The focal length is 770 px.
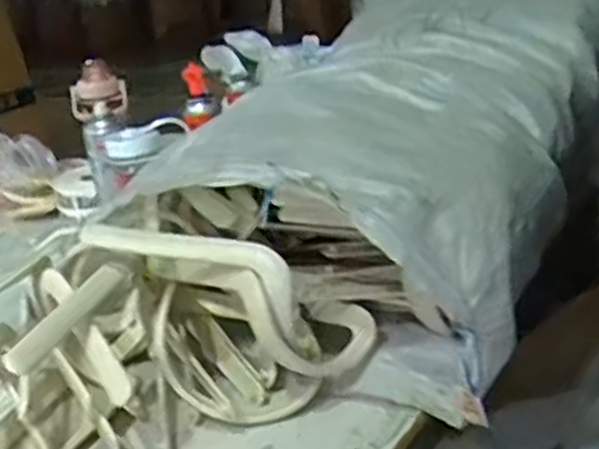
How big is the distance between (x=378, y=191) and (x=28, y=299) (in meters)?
0.370

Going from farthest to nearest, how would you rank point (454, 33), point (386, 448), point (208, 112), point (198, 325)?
1. point (208, 112)
2. point (454, 33)
3. point (198, 325)
4. point (386, 448)

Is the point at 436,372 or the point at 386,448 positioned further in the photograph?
the point at 436,372

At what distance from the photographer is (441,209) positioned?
2.157 ft

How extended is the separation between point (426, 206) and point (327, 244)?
218 millimetres

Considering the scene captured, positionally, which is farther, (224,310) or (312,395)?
(224,310)

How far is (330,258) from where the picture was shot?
820 millimetres

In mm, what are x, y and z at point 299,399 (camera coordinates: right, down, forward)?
(0, 157, 699)

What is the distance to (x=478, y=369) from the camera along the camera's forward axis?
0.645 m

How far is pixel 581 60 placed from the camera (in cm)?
100.6

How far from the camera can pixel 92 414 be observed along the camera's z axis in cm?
68.5

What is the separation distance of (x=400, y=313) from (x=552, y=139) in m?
0.260

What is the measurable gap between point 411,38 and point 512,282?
0.381m

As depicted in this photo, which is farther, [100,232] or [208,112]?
[208,112]

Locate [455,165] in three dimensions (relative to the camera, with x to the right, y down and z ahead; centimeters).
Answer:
(14.9, -5.6, 73.4)

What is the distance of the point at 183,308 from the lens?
80.6cm

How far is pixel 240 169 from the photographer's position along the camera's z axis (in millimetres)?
681

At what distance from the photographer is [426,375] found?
0.705 m

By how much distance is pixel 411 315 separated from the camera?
0.771 m

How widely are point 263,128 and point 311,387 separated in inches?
10.46

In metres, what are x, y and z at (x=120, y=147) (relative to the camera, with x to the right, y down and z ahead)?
(-0.219, -0.094, 0.942)

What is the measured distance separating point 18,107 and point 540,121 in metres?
2.182

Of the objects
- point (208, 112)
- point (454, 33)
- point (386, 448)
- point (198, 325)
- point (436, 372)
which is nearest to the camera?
point (386, 448)
